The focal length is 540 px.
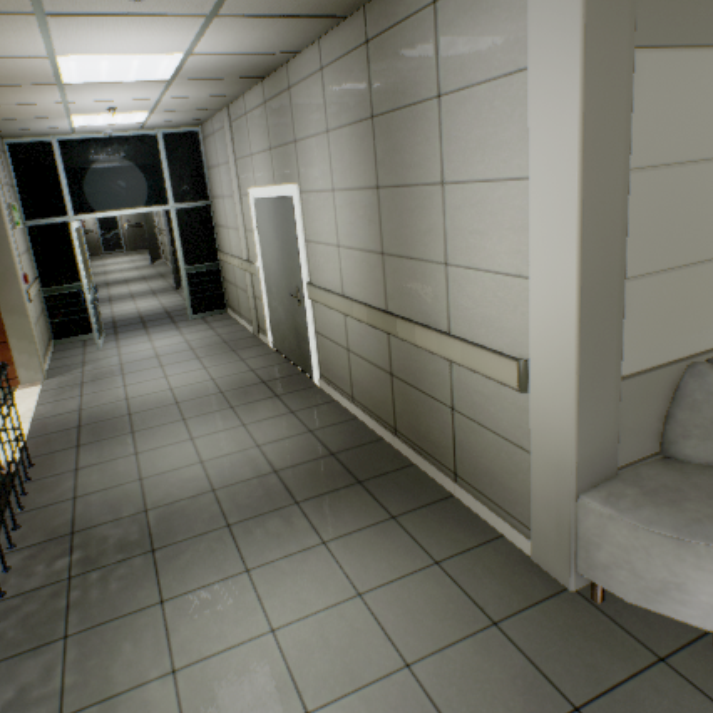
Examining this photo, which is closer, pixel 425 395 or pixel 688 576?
pixel 688 576

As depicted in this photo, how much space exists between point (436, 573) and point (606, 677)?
0.93 m

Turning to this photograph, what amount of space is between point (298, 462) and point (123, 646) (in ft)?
6.22

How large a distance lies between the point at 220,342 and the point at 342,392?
3.25 m

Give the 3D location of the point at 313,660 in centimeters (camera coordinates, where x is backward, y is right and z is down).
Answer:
(-265, -21, 144)

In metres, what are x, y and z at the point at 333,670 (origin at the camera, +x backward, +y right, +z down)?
(-2.60, -0.12, 1.45)

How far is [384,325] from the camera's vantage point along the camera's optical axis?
13.6 feet

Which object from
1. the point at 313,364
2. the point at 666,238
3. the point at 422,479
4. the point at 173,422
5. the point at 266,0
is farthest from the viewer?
the point at 313,364

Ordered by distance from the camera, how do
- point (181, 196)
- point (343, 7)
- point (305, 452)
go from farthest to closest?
point (181, 196), point (305, 452), point (343, 7)

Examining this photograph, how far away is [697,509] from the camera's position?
252 cm

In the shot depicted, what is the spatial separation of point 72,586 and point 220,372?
366 cm

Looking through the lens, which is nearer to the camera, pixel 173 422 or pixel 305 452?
pixel 305 452

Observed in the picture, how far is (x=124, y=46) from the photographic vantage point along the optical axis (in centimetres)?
366

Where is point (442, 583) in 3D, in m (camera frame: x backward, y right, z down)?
(-3.07, 0.46, 1.23)

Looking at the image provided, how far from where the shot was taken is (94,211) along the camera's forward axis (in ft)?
27.6

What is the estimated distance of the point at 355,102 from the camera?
3.88 metres

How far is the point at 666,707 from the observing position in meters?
2.36

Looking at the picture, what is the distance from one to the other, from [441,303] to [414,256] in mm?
402

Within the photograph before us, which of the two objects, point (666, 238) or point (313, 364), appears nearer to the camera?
point (666, 238)

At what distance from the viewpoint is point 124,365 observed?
7278 mm

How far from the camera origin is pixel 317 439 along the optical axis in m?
4.79

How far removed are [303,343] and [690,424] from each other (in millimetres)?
4054

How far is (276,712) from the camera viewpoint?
242 cm
